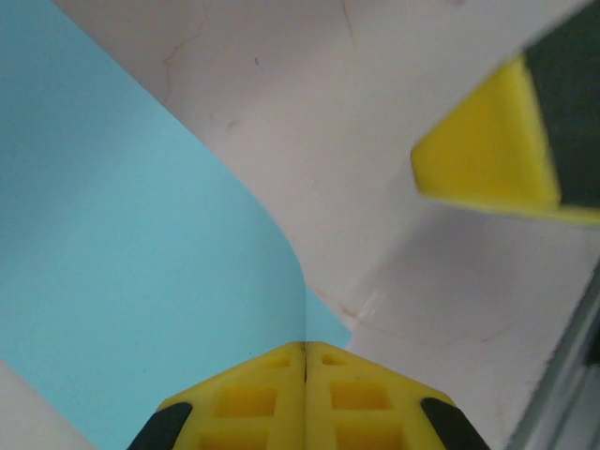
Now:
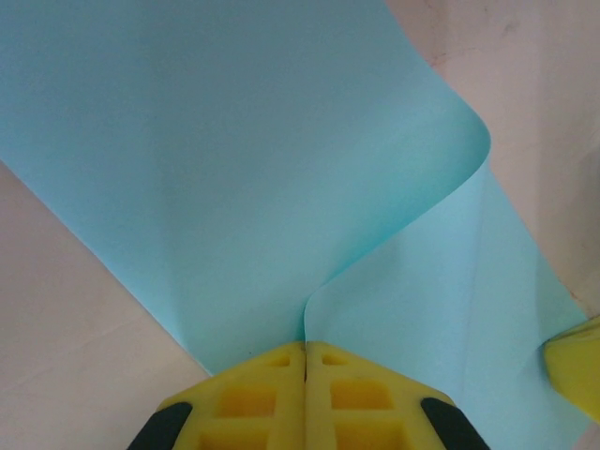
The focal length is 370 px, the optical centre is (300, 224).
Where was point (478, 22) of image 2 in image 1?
[207, 124]
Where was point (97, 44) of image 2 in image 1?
out of view
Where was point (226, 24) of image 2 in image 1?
[14, 165]
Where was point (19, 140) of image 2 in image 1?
out of view
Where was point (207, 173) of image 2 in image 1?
[11, 259]
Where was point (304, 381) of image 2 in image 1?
on the gripper
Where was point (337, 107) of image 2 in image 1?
[103, 200]
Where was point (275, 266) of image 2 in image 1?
[69, 311]
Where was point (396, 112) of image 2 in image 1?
[150, 195]
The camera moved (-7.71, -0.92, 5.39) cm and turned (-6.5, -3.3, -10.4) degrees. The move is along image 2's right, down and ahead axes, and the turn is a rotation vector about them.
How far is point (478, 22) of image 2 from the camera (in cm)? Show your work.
Same point in image 1: (207, 124)
Lens distortion: small
Without the rotation = (207, 124) rotated by (6.5, 3.3, 10.4) degrees = (250, 65)
Disparity in x = 250 − 478 = -228 px
Pixels from centre = 250 − 300 = -50 px
Depth = (focal length × move right − pixels from centre × move ahead) ÷ disparity = (370 × (-7.71) − (-50) × 5.39) ÷ (-228) = (-2852.7 − (-269.5)) ÷ (-228) = -2583.2 ÷ (-228) = 11.3 cm
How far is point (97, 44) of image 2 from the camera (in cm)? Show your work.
Same point in image 1: out of view, so can't triangulate
Estimated depth ≈ 8.1 cm
